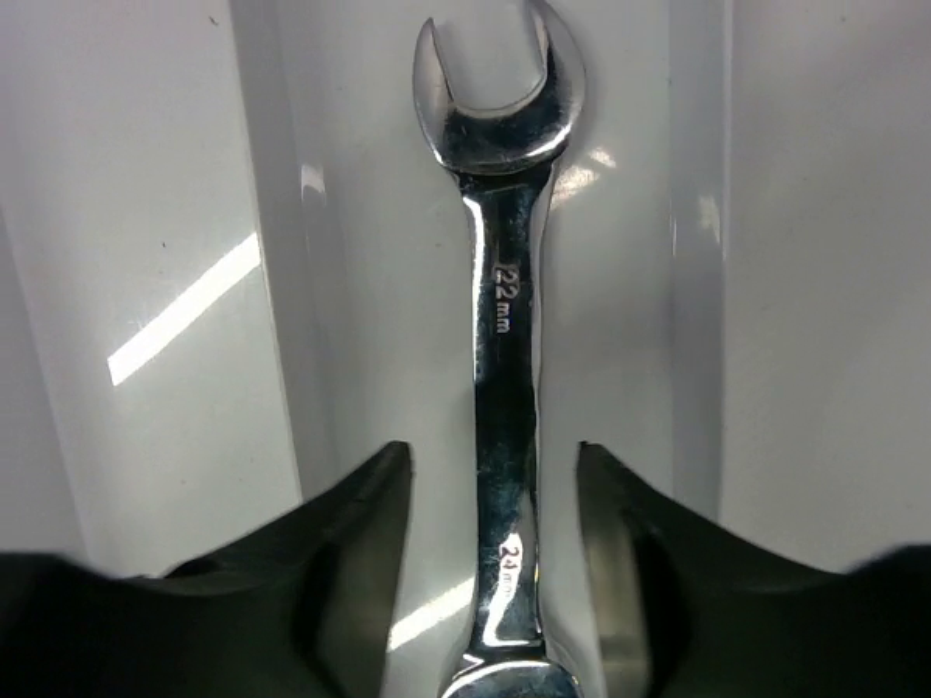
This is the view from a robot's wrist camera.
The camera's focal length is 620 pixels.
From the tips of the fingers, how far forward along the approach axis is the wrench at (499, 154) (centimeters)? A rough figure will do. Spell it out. six centimetres
